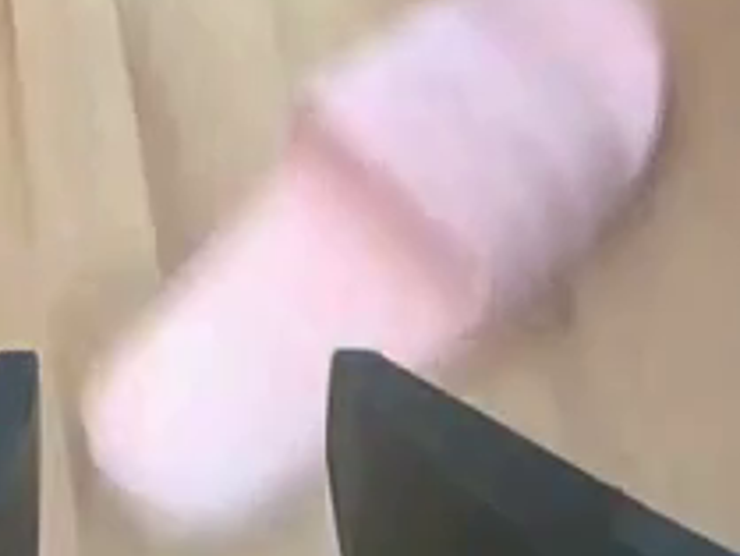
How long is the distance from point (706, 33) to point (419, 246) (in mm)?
136

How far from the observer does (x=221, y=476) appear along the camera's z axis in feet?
1.265

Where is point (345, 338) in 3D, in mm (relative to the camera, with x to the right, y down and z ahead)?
(-10, 20, 394)

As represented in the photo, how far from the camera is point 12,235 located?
44.0cm

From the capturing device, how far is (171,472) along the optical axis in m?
0.386

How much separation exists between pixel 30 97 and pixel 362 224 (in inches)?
6.22

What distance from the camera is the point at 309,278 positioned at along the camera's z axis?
0.398 m

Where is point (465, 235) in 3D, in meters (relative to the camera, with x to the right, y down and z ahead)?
(0.028, -0.014, 0.385)

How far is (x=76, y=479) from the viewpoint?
41.3 centimetres

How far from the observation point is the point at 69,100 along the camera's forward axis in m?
0.454

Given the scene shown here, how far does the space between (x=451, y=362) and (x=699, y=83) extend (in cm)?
13.3

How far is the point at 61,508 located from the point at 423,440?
1.147 feet

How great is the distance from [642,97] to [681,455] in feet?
0.384

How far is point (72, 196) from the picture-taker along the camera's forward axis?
0.443 meters

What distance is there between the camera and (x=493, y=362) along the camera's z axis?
416 millimetres

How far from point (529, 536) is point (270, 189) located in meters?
0.343

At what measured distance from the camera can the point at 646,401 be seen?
410mm

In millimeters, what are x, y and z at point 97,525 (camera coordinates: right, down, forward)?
(-98, 90, 409)
